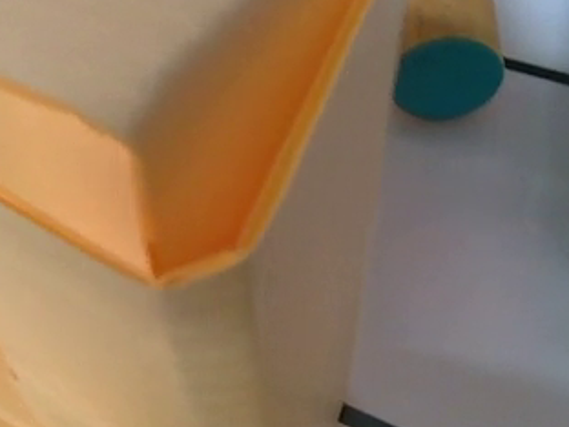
The actual distance between pixel (451, 329) and pixel (409, 371) is close to 0.5 inches.
The picture puts pixel (546, 185) at a depth of 6.6 inches.
Judging by eye, pixel (551, 205) is 6.5 inches from the camera.
The distance between the lens and pixel (451, 329) is 5.9 inches.
In this image, the depth of pixel (436, 409) is roughly 5.5 inches.
